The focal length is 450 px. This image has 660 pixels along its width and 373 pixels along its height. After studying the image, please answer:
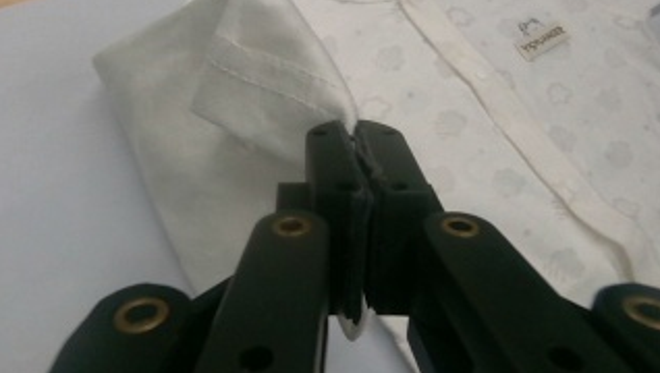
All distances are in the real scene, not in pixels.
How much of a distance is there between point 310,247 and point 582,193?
195 mm

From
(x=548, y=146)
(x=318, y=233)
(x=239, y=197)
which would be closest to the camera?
(x=318, y=233)

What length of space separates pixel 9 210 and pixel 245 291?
0.483 ft

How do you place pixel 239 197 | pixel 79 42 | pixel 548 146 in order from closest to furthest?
pixel 239 197 < pixel 79 42 < pixel 548 146

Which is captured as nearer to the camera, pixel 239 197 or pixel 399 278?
pixel 399 278

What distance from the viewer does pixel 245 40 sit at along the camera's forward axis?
0.131m

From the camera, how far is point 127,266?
0.167 meters

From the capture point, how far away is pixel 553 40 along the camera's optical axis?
10.57 inches

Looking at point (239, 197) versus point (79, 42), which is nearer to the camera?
point (239, 197)

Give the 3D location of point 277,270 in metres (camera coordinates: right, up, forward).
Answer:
(-0.008, -0.013, 0.069)

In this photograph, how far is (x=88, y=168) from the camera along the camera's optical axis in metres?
0.178

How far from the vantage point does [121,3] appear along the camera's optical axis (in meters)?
0.213

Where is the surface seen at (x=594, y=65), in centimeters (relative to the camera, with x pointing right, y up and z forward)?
(15.5, 7.1, 26.9)

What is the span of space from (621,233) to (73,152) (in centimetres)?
24.6

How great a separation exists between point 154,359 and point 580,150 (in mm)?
241

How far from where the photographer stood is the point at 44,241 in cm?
16.3

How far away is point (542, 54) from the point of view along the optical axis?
26.2 centimetres

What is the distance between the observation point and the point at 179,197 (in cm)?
17.4

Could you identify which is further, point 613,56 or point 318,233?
point 613,56

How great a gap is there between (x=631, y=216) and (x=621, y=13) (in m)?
0.147

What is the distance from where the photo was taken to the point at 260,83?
0.419ft

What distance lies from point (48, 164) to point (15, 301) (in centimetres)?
5.4

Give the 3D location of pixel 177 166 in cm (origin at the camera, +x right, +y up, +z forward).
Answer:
(-6.0, 0.8, 17.5)
